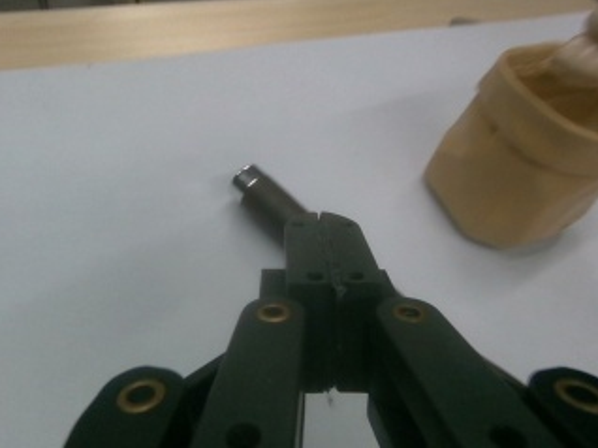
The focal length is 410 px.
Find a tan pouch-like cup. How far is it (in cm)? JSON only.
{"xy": [546, 140], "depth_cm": 15.5}
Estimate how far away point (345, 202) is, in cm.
21.1
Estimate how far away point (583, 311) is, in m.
0.197
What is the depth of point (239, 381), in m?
0.057
